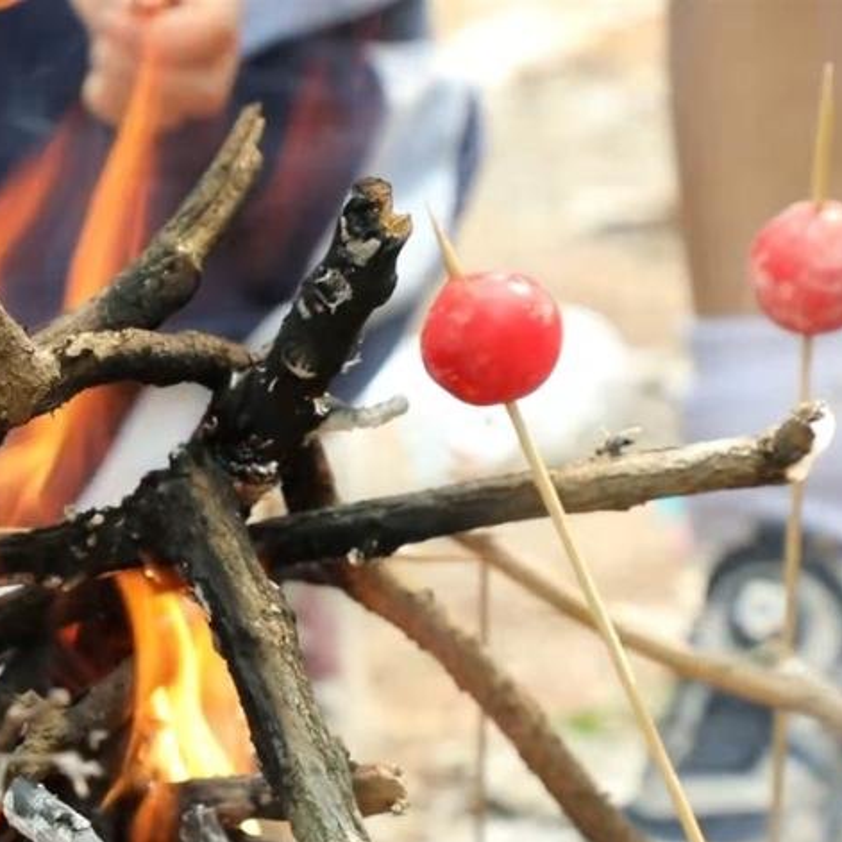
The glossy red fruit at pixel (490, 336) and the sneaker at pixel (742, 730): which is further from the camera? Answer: The sneaker is further.
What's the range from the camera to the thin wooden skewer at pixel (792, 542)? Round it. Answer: It's roughly 82 centimeters from the lens.
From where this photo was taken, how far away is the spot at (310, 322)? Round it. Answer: About 68 centimeters.
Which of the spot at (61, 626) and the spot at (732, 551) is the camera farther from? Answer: The spot at (732, 551).
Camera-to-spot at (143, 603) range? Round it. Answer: 74 centimeters.
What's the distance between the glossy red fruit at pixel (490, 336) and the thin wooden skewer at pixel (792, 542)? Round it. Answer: I get 18 centimeters.
